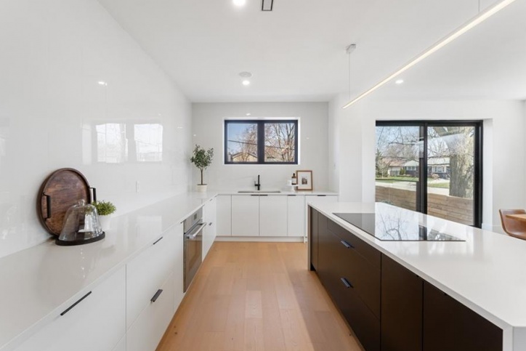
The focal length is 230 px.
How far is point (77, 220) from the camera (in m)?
1.348
